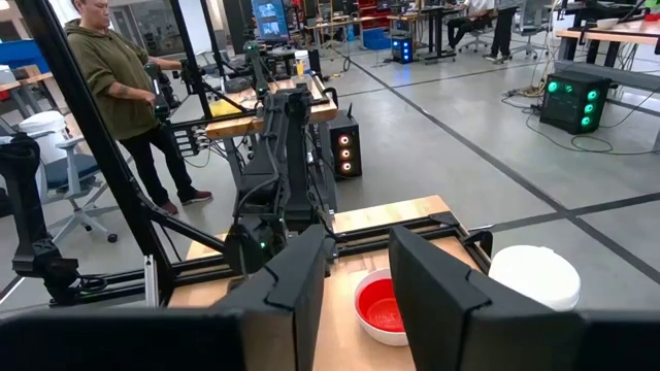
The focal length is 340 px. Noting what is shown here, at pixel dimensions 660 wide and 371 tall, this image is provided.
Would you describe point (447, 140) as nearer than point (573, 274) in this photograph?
No

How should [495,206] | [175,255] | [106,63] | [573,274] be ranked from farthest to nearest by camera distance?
1. [495,206]
2. [106,63]
3. [175,255]
4. [573,274]

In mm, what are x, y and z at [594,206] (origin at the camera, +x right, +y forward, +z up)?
(1716, 2129, -144)

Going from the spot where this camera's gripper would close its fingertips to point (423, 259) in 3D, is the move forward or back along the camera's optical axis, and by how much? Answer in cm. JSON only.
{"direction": "back", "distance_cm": 3.0}

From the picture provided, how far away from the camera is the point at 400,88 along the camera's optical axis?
4.939 metres

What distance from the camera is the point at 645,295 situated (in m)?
1.551

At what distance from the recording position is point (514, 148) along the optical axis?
2932 millimetres

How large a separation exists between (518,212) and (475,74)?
138.44 inches

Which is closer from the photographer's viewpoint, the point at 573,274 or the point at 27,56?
the point at 573,274

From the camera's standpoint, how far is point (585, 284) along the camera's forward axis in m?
1.643

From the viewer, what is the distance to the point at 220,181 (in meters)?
2.986

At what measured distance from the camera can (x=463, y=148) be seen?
9.946 ft

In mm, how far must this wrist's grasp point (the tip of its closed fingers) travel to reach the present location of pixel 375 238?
770

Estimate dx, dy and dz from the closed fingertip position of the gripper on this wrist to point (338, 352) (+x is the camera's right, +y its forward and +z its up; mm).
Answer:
(8, 497, -289)

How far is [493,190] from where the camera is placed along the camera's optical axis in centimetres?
244.1

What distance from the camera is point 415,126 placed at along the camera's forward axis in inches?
143.48

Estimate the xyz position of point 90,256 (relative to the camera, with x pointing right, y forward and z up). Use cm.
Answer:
(-161.7, 224.2, -48.7)

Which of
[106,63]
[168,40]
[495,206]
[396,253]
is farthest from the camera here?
[168,40]

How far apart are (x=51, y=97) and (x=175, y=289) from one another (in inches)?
162.98

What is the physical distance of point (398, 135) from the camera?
348.4cm

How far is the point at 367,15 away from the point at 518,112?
328.3cm

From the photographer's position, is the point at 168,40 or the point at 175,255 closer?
the point at 175,255

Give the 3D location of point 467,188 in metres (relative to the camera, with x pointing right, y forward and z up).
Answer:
(1.043, 2.494, -0.028)

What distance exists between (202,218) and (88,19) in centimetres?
140.9

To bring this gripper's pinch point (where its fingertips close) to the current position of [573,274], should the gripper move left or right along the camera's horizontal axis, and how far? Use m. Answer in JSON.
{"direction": "right", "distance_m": 0.310}

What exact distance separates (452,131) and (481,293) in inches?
141.42

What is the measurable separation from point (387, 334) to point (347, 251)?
0.899 feet
